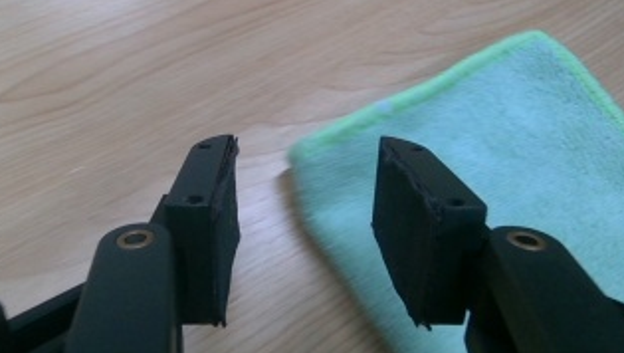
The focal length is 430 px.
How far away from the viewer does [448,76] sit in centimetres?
16.2

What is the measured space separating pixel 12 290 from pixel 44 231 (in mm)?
18

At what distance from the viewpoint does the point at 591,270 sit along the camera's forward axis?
140 mm

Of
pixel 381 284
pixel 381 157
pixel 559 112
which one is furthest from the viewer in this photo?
pixel 559 112

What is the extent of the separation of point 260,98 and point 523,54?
0.105 metres

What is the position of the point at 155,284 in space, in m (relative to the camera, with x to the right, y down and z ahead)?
(-0.023, 0.016, 0.062)

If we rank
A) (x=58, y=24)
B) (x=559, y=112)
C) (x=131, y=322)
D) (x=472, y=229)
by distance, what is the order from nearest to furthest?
1. (x=131, y=322)
2. (x=472, y=229)
3. (x=58, y=24)
4. (x=559, y=112)

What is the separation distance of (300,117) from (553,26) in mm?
131

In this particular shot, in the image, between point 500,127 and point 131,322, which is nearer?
point 131,322

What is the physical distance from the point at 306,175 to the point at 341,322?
1.82 inches

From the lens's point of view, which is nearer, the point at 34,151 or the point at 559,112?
the point at 34,151

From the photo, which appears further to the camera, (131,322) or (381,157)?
(381,157)

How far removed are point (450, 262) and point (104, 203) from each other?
0.330 ft

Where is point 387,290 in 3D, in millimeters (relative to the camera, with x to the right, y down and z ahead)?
(21, 33, 126)

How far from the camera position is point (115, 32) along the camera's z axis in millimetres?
153

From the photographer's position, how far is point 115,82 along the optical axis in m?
0.144

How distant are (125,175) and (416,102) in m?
0.101

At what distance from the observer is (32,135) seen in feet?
0.427

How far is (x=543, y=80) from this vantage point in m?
0.173

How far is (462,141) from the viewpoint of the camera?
15.4 cm

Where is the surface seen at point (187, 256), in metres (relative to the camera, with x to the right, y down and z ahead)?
(-0.024, 0.015, 0.079)

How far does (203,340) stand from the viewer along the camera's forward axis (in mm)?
117

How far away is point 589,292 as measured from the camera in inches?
2.52
